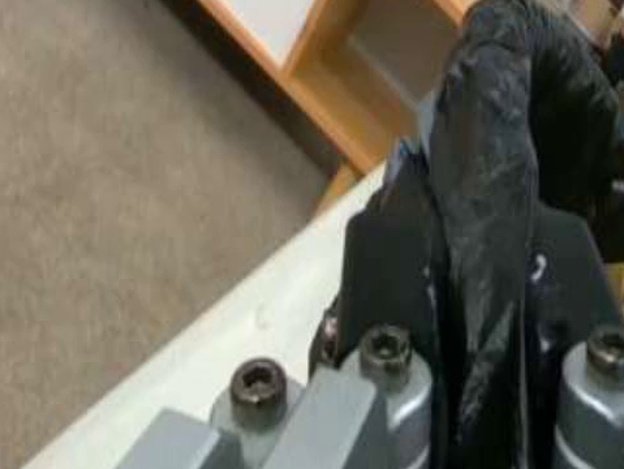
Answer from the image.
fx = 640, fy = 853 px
Query: What is the distance between the camera and the spot at x=270, y=220? A rough figure will do.
Result: About 1.06 m
Query: What is the depth value of the spot at x=450, y=228? A rough figure will do.
Result: About 0.10 m
Query: Which is the closer of the two, the spot at x=175, y=4 or the spot at x=550, y=120?
Result: The spot at x=550, y=120
Query: For this image, determine the depth of the spot at x=54, y=265. A rough figure will do.
Result: About 0.78 m
